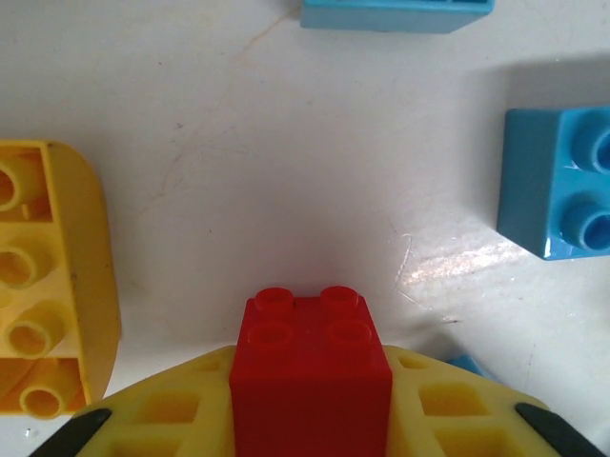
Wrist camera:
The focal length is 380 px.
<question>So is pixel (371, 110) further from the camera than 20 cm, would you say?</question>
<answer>No.</answer>
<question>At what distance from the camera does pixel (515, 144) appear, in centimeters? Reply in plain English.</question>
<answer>The depth of pixel (515, 144) is 8.6 cm.</answer>
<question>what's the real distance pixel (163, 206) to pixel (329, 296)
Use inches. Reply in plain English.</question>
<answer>As the crow flies, pixel (163, 206) to pixel (329, 296) is 1.8 in.</answer>
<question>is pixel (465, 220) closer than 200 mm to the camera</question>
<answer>Yes.</answer>
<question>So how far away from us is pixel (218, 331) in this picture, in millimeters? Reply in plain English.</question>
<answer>Pixel (218, 331) appears at a camera distance of 103 mm.</answer>
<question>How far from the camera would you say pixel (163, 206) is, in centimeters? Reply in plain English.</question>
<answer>From where the picture was taken, pixel (163, 206) is about 9.2 cm away.</answer>
